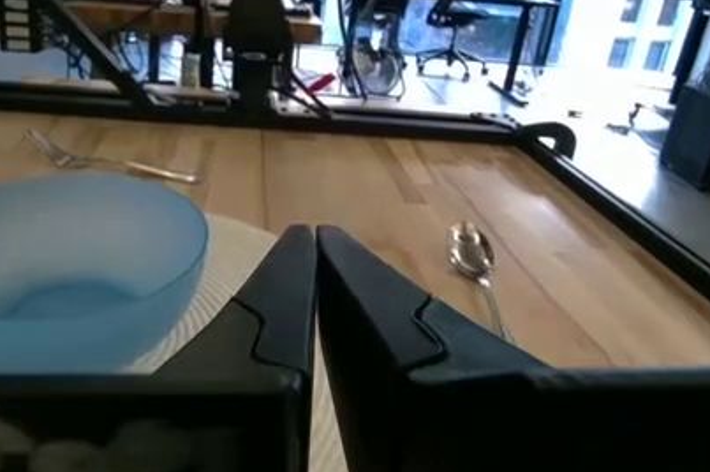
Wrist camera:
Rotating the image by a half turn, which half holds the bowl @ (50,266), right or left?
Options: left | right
right
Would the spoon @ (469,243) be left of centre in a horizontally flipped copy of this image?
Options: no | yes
yes
